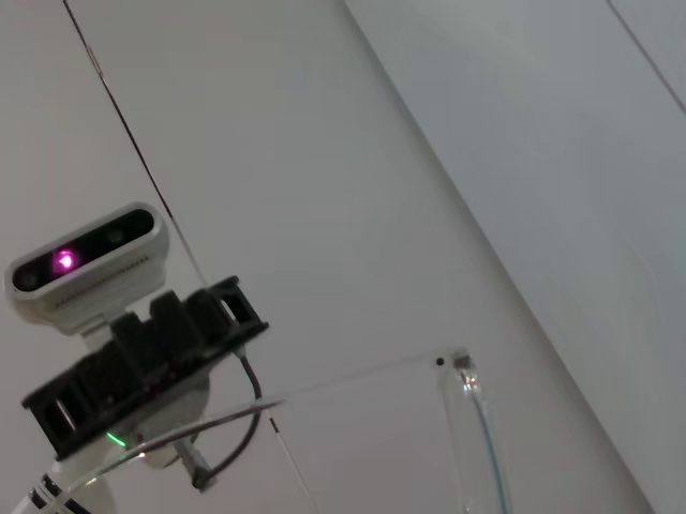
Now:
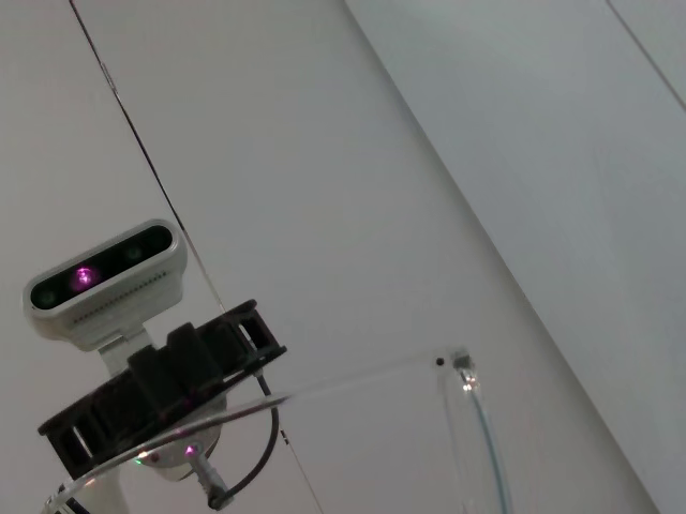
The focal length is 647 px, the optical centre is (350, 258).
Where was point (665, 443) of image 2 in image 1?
[649, 434]
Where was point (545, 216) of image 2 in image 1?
[533, 209]
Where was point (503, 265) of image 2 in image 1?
[491, 257]
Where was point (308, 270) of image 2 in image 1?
[297, 261]
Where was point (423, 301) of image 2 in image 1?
[412, 293]
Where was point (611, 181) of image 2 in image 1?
[599, 174]
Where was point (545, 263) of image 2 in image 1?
[532, 256]
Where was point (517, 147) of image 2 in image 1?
[506, 139]
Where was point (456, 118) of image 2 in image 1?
[446, 110]
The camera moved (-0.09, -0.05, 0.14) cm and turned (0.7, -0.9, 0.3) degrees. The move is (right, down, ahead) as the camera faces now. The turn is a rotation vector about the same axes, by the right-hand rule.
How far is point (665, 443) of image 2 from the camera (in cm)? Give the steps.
In image 1: (649, 434)
Lens distortion: small
With the camera's turn undone = (649, 434) rotated by (-0.7, 0.9, -0.3) degrees = (663, 442)
Parallax in x = 663 - 665 = -2 px, too small to triangulate
Depth ≈ 70.3 cm
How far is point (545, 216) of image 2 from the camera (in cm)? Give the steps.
In image 1: (533, 209)
Lens distortion: small
With the camera's turn undone = (533, 209) rotated by (-0.7, 0.9, -0.3) degrees = (544, 216)
Parallax in x = 544 - 545 = -1 px, too small to triangulate
Depth ≈ 70.9 cm
